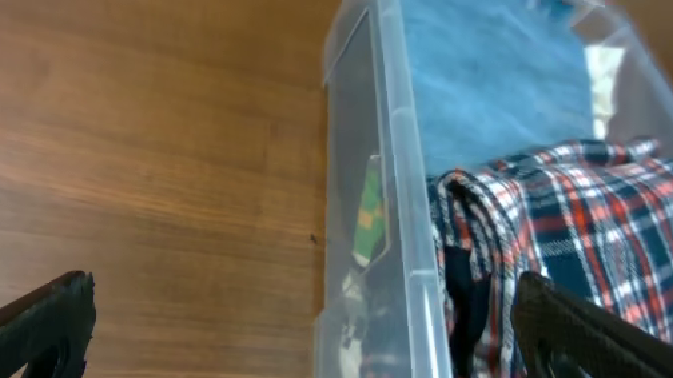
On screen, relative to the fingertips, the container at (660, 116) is higher.
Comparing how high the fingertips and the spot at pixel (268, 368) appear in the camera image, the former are higher.
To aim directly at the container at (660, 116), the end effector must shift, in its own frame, down.
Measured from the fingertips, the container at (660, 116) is 39 cm away.
